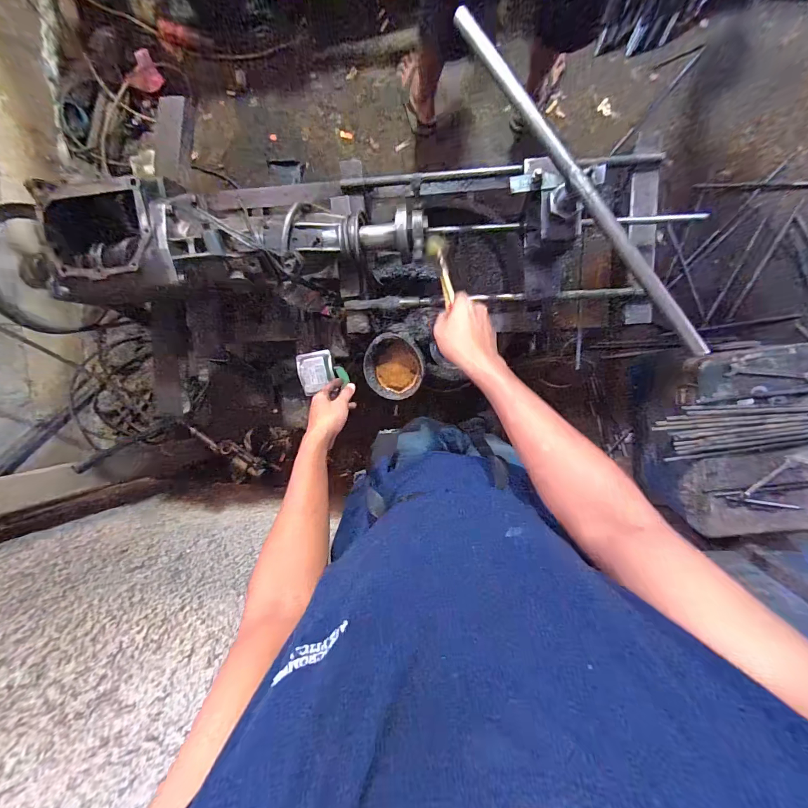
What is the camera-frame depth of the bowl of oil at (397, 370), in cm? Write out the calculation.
Edge pixels: (393, 332), (393, 401)
Real size across the view ~ 13.7 cm
Size in the image = 401 - 332 = 69 px
Focal length ~ 370 px
Depth = focal length * real size / size in the image = 370 * 13.7 / 69 = 73.5 cm
